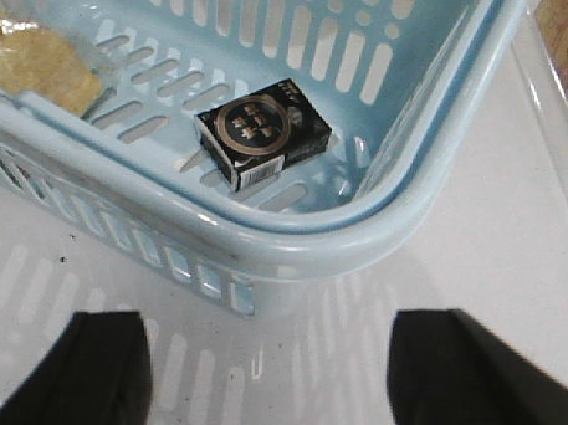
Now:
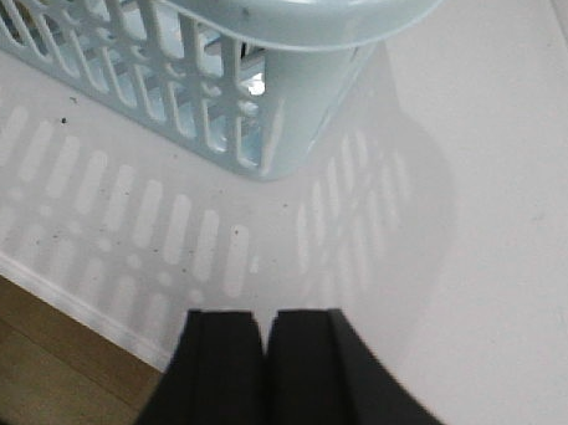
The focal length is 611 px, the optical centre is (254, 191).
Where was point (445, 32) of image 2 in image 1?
hidden
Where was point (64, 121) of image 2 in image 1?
[62, 260]
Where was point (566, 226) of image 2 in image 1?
[558, 363]
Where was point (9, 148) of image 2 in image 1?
[8, 289]
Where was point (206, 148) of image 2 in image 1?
[202, 291]
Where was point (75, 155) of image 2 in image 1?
[73, 296]
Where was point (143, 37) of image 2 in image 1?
hidden
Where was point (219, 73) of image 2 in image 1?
hidden
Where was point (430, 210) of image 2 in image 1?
hidden
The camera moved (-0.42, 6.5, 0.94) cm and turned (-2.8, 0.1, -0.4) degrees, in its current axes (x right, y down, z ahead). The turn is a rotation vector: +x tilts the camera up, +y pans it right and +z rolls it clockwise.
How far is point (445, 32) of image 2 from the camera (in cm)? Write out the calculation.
In image 1: hidden, so can't triangulate
Depth by eye ~ 42.7 cm
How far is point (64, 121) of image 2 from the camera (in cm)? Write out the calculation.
In image 1: (62, 260)
Lens distortion: small
With the camera's turn undone = (62, 260) rotated by (2.8, -0.1, 0.4) degrees = (61, 229)
Shift in y = 229 - 121 = 108 px
Pixels from centre = 229 - 191 = 38 px
Depth = (focal length * move down - pixels from centre * move ahead) / shift = (611 * 6.5 - 38 * 0.94) / 108 = (3971.5 - 35.72) / 108 = 3935.78 / 108 = 36.4 cm
